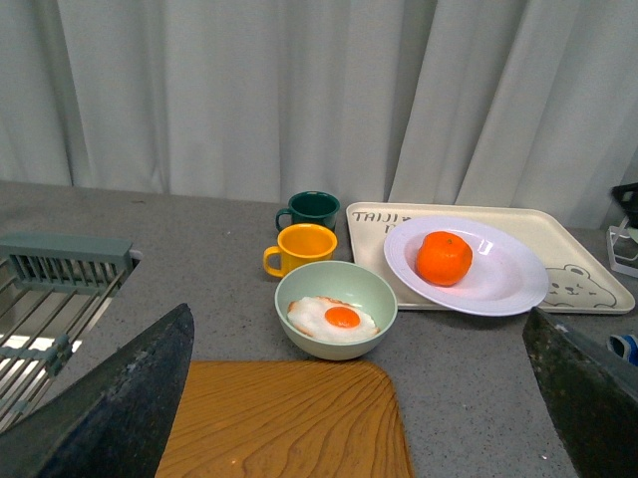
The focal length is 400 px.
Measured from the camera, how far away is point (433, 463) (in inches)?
13.54

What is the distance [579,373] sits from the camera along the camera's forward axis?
79 mm

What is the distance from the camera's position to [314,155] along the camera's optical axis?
26.92 inches

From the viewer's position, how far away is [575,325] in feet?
1.68

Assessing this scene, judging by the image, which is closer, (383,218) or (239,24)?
(239,24)

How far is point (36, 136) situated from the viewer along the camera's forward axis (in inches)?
27.50

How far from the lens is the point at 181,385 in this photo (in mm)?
92

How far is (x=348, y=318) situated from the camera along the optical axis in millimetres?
456

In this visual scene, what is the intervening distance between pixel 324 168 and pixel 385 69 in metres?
0.19

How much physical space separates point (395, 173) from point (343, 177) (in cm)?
9.1

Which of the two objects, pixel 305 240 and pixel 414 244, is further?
pixel 414 244

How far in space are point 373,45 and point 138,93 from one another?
0.38 meters

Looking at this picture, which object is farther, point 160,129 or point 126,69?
point 160,129

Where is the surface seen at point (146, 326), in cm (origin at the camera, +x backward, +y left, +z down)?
(-46.4, 20.2, 9.5)

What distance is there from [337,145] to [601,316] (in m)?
0.46

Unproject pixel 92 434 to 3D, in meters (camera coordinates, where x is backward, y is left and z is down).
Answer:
(-0.062, 0.035, 0.030)

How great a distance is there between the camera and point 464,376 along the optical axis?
0.43 meters

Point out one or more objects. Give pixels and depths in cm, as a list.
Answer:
- dish rack [50, 289]: 60.9 cm
- wooden board [290, 419]: 35.9 cm
